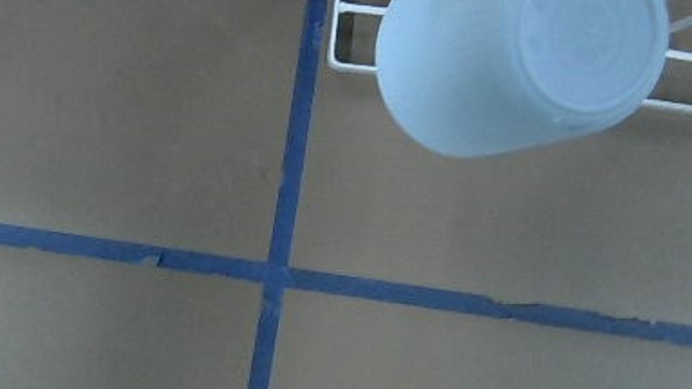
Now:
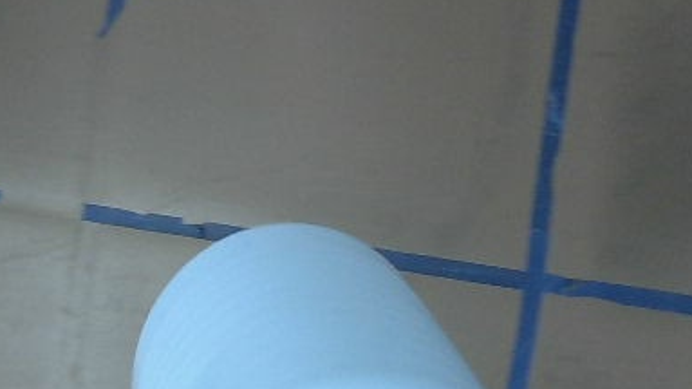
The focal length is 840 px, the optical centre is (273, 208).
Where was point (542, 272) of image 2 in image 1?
out of view
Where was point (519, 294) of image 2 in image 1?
out of view
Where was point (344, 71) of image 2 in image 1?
out of view
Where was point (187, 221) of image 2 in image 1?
out of view
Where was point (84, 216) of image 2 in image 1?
out of view
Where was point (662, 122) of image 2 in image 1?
out of view
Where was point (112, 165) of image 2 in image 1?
out of view
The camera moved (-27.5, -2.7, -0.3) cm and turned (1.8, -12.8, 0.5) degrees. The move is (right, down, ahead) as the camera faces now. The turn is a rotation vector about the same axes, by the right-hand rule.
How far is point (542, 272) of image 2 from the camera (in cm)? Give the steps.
In image 1: out of view, so can't triangulate
Depth ≈ 43.4 cm
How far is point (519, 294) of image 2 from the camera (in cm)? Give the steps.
In image 1: out of view, so can't triangulate
Depth ≈ 43.7 cm
